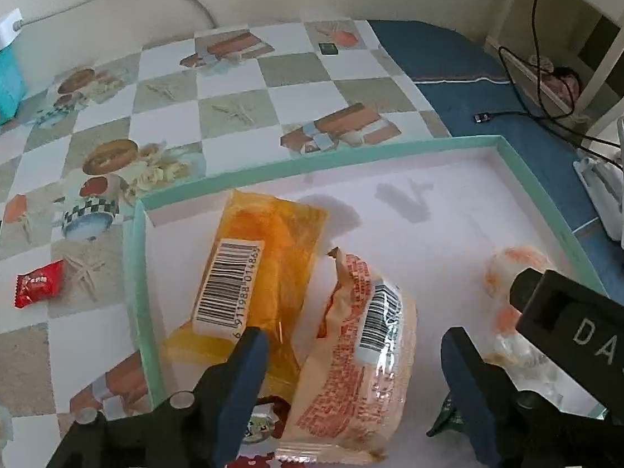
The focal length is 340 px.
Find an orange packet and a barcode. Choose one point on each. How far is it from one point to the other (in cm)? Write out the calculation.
Orange packet: at (349, 399), depth ≈ 13.2 cm
Barcode: at (225, 296), depth ≈ 14.7 cm
Gap in the image plane ≈ 6.9 cm
Depth gap = 14.7 - 13.2 = 1.5 cm
Distance = √(gap in the image plane² + depth gap²) = √(6.9² + 1.5²) = 7.1 cm
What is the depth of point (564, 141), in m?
0.354
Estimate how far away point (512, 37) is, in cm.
46.7
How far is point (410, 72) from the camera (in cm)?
35.0
